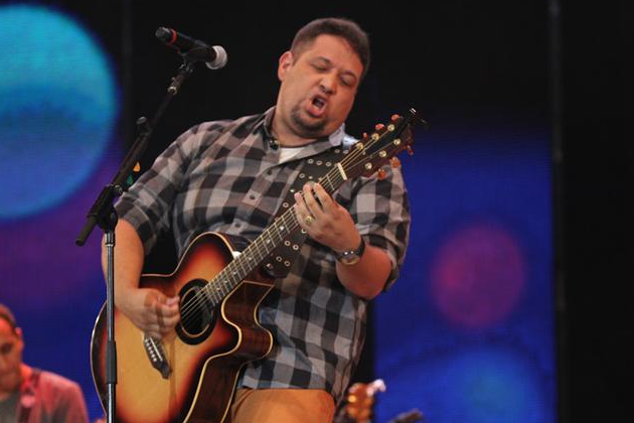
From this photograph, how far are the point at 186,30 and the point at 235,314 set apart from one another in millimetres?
6595

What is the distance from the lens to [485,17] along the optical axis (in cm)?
1353

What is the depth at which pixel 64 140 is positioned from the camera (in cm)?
1331

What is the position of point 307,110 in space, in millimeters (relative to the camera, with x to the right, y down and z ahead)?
(-29, -312, 6658)

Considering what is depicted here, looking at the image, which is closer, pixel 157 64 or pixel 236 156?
pixel 236 156

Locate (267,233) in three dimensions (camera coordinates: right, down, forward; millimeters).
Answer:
(-143, 62, 6188)

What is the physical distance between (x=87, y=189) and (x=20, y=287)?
28.5 inches

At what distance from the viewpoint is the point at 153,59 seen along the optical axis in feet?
41.9

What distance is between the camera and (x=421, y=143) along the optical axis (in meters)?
13.4

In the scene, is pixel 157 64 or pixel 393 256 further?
pixel 157 64

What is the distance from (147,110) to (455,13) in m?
2.13

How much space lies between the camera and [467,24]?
13516 mm

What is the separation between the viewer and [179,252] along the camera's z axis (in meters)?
7.02

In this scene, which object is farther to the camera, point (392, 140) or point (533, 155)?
point (533, 155)

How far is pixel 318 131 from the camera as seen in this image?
22.0 feet

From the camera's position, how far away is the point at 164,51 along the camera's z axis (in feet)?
41.7

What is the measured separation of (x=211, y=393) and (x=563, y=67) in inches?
308

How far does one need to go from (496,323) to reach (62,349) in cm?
268

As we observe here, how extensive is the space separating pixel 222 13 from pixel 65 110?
1230 millimetres

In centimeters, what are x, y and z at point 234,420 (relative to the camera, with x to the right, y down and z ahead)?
(-24, 61, 633)

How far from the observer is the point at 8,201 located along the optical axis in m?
13.3
